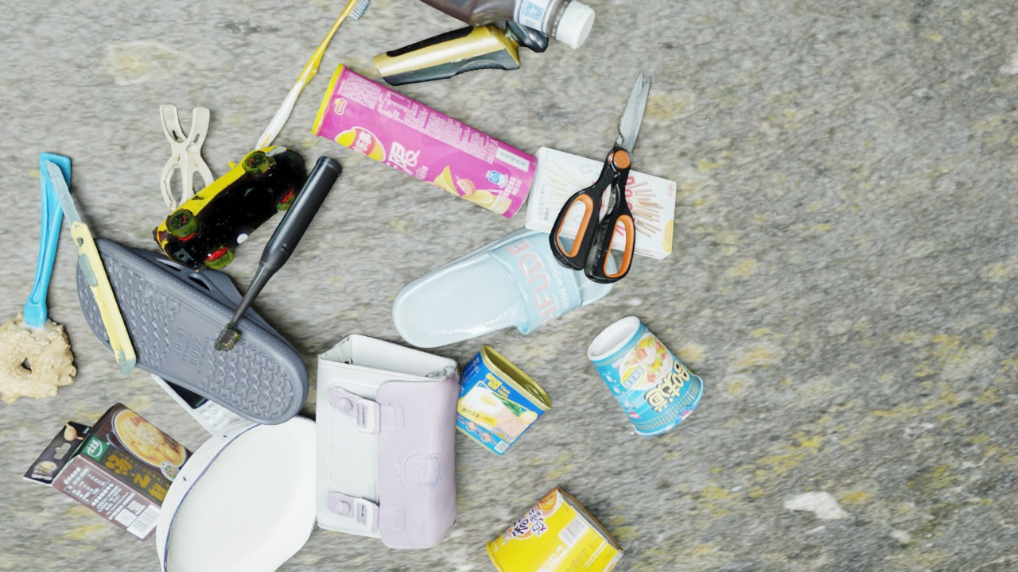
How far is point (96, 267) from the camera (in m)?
0.671
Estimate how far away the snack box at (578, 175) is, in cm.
76.2
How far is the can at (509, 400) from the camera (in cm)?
81.6
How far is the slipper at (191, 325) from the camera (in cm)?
71.8
